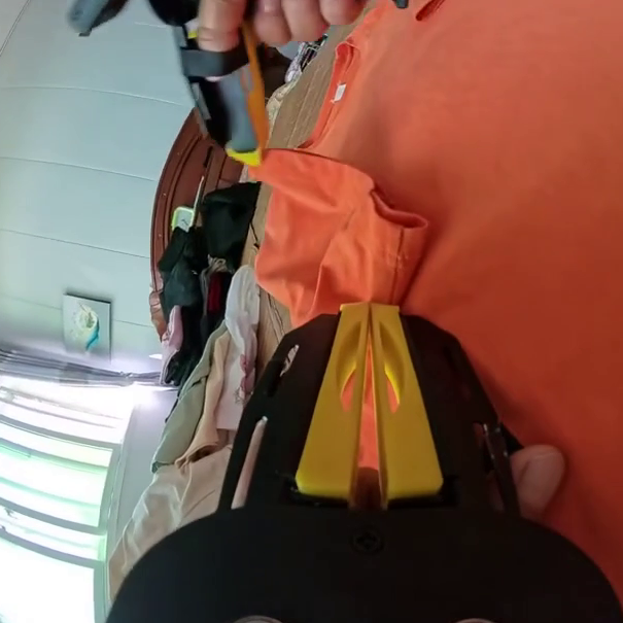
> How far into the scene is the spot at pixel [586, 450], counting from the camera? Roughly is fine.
7 cm
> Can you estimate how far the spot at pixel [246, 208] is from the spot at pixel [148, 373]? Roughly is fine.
221 cm
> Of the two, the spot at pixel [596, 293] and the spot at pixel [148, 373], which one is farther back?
the spot at pixel [148, 373]
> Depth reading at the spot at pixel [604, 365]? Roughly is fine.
7 cm
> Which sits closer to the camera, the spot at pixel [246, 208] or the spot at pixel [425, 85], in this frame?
the spot at pixel [425, 85]
